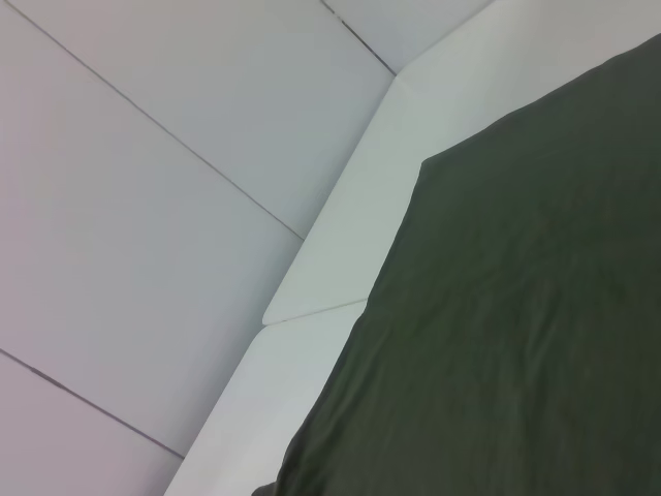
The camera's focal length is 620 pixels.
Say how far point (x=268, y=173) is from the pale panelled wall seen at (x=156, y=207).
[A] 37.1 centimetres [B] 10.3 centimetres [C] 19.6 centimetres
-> C
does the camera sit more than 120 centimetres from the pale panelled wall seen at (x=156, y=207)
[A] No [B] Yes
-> A
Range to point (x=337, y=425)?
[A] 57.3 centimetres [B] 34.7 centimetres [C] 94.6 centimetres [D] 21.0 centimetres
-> A
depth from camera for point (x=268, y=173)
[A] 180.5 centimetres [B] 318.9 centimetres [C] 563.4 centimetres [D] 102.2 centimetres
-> D
